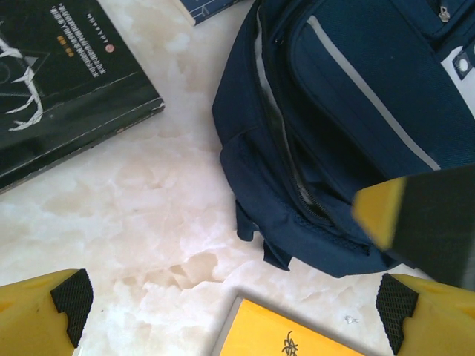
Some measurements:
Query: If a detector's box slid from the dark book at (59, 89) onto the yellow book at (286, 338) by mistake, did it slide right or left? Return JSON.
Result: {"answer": "right"}
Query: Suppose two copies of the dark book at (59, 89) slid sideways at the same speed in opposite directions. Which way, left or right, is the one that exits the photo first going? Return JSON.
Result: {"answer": "left"}
